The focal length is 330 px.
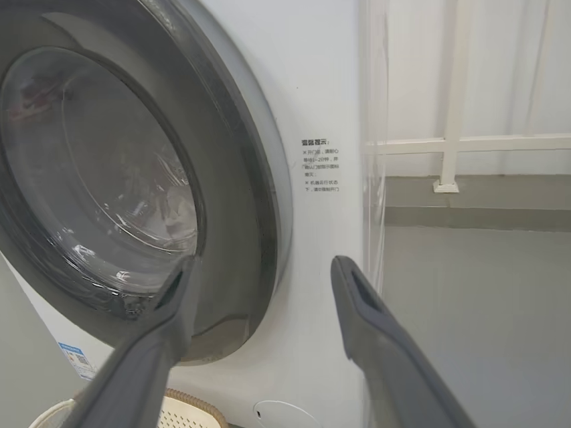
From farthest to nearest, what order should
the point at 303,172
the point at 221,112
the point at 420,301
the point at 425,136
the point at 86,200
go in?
1. the point at 425,136
2. the point at 420,301
3. the point at 86,200
4. the point at 303,172
5. the point at 221,112

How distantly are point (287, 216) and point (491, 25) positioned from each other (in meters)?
0.793

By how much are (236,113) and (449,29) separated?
753 mm

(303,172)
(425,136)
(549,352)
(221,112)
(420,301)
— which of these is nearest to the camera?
(221,112)

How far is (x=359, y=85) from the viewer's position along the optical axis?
0.759ft

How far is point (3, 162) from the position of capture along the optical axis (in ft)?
1.215

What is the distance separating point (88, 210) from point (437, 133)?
81.8 cm

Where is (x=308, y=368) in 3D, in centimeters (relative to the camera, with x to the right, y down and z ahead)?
(2.6, 17.7, 37.9)

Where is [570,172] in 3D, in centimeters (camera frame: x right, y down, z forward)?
(74.1, -10.7, 89.5)

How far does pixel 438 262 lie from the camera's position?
0.787 metres

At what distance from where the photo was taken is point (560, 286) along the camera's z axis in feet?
2.289

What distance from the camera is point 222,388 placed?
0.456 metres

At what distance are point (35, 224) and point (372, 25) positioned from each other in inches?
18.14

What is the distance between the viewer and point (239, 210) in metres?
0.257

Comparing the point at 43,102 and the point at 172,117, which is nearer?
the point at 172,117

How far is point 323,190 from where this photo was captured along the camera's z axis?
27.2cm

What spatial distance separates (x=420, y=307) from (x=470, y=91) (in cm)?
54.2

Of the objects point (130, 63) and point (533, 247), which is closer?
point (130, 63)

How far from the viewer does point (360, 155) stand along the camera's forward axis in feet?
0.832

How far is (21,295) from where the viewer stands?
0.898m

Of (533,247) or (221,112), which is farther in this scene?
(533,247)

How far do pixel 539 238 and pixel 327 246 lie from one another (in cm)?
77.1

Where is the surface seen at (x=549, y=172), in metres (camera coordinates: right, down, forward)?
(0.694, -0.109, 0.907)
